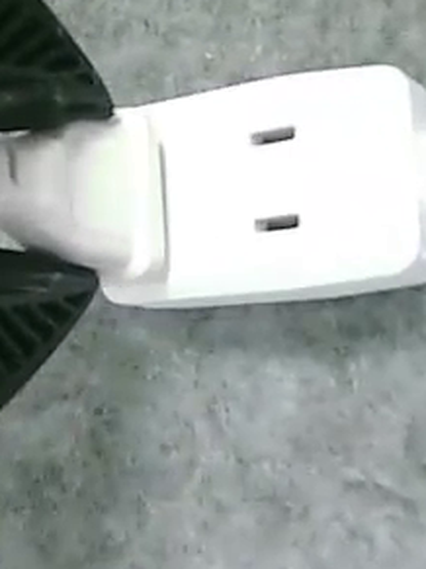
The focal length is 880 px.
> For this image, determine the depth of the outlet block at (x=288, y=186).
4.4 inches
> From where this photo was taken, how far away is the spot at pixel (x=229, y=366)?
5.5 inches
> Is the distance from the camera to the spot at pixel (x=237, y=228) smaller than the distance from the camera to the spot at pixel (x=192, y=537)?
yep
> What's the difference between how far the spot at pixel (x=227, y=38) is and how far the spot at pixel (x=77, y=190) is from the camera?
1.1 inches
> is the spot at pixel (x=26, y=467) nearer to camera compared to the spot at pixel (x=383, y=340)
nope
